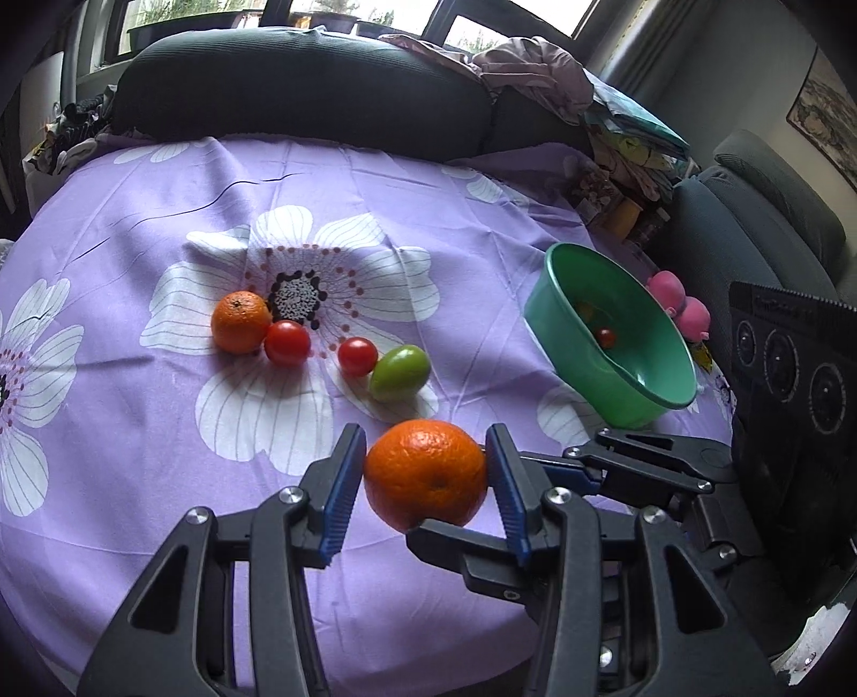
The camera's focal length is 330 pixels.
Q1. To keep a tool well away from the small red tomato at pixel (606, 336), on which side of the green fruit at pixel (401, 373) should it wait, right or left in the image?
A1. Left.

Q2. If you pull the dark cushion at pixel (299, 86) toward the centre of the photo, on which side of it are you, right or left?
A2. Right.

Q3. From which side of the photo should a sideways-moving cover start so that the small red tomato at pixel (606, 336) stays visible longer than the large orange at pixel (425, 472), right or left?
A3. Left.

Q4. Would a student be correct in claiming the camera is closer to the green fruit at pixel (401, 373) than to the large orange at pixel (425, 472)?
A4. No.

